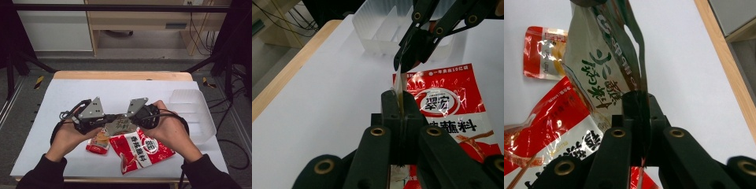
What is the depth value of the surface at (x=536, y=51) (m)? about 0.237 m
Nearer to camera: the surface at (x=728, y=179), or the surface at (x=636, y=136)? the surface at (x=728, y=179)
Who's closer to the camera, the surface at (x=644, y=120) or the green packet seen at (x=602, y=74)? the surface at (x=644, y=120)
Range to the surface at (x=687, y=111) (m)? about 0.343 m
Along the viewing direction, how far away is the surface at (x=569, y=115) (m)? about 0.233 m
